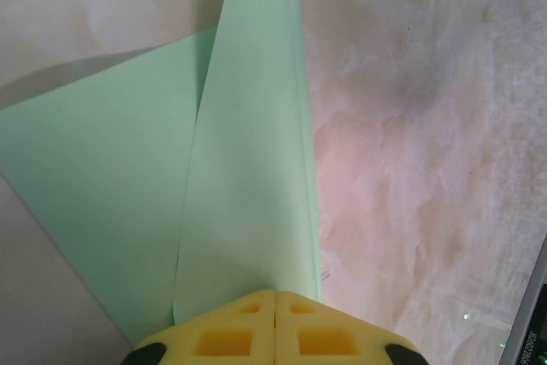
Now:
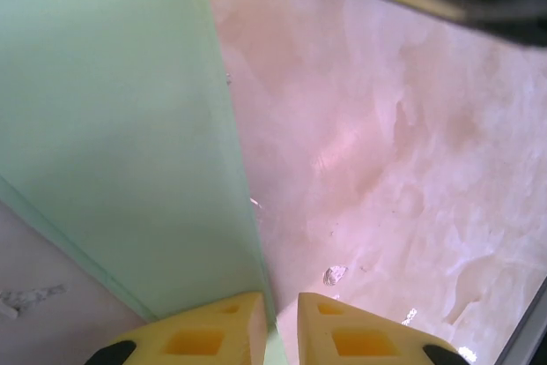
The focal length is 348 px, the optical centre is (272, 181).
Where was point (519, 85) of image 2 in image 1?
[485, 202]
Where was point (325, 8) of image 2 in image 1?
[378, 203]
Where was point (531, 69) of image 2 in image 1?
[492, 188]
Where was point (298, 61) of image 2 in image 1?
[364, 245]
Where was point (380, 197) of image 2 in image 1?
[406, 318]
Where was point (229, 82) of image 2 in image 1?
[329, 275]
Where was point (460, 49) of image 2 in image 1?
[450, 194]
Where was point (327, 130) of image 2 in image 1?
[378, 284]
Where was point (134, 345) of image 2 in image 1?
on the gripper
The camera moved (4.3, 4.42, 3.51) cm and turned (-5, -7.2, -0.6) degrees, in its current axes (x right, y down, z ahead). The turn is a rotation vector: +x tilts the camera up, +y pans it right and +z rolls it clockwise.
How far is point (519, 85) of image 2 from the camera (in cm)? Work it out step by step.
Same point in image 1: (485, 202)
Lens distortion: small
With the camera's turn undone = (485, 202) rotated by (5, 7.2, 0.6) degrees = (550, 175)
Disparity in y = 175 − 85 = 90 px
Pixels from centre = 175 − 181 = -6 px
Depth = (focal length × move down − pixels from centre × move ahead) ÷ disparity = (348 × 4.42 − (-6) × 3.51) ÷ 90 = (1538.16 − (-21.06)) ÷ 90 = 1559.22 ÷ 90 = 17.3 cm
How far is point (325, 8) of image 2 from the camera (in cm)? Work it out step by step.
Same point in image 1: (378, 203)
Lens distortion: small
With the camera's turn undone = (378, 203) rotated by (5, 7.2, 0.6) degrees = (428, 174)
Disparity in y = 174 − 8 = 166 px
Pixels from centre = 174 − 181 = -7 px
Depth = (focal length × move down − pixels from centre × move ahead) ÷ disparity = (348 × 4.42 − (-7) × 3.51) ÷ 166 = (1538.16 − (-24.57)) ÷ 166 = 1562.73 ÷ 166 = 9.4 cm
